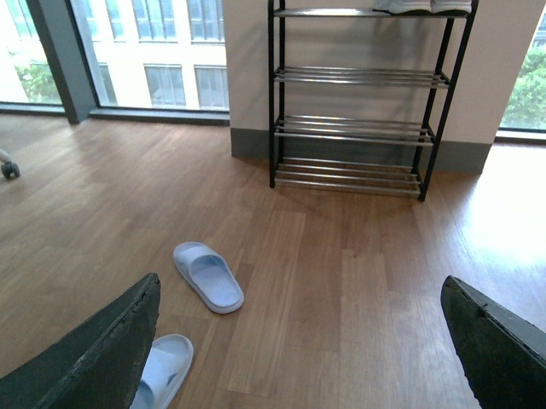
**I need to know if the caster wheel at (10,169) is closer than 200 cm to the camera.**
yes

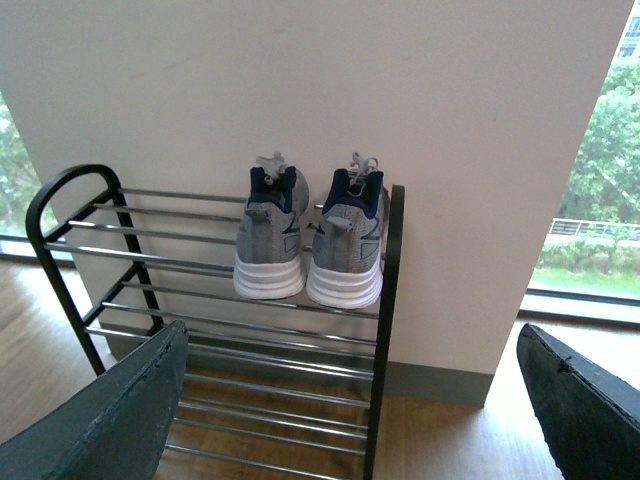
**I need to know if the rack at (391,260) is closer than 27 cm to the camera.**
no

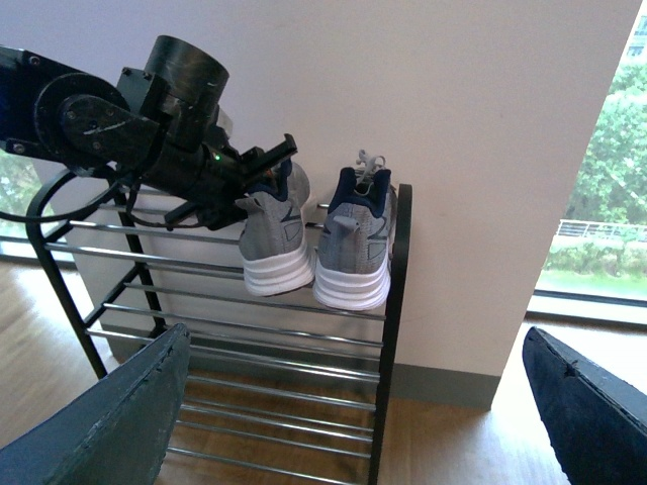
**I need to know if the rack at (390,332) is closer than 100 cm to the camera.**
yes

